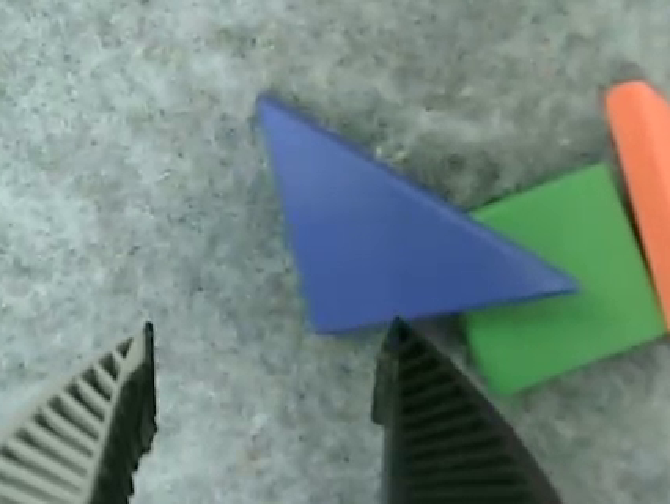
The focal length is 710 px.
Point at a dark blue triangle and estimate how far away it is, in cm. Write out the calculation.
Location: (384, 252)
Endpoints: (334, 330), (420, 188)
Apparent span = √((420 - 334)² + (330 - 188)²) = 166 px
Actual span ≈ 3.1 cm
Distance = focal length · actual span / apparent span = 710 · 3.1 / 166 = 13.3 cm
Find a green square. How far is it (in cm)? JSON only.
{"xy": [570, 221], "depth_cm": 13.6}
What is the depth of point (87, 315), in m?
0.15
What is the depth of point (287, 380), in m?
0.15
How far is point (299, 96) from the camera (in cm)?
14.6
